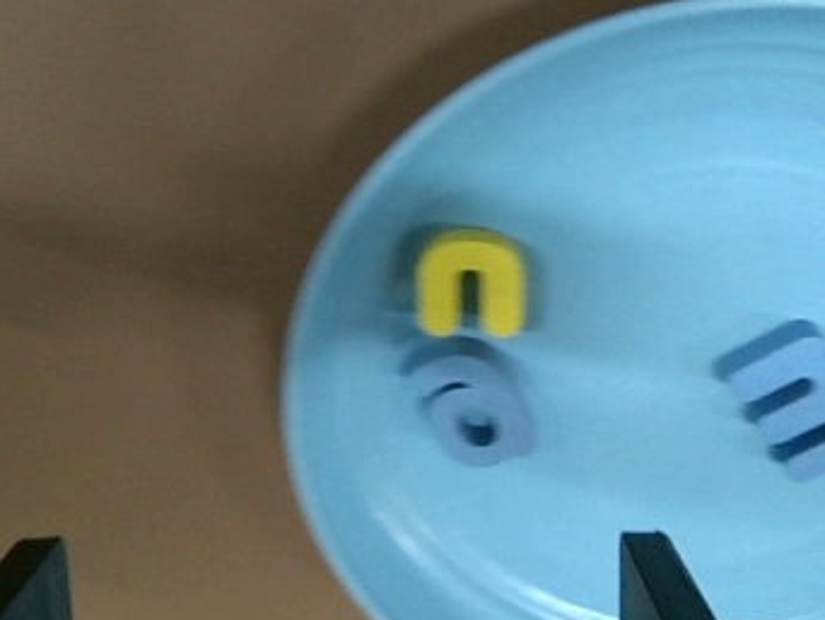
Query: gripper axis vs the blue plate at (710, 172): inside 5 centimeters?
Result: no
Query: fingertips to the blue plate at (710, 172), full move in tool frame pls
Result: right: 7.6 centimeters, up: 6.2 centimeters, forward: 4.5 centimeters
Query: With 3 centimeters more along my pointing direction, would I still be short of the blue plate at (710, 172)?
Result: yes
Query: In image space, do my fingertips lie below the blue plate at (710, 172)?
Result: yes
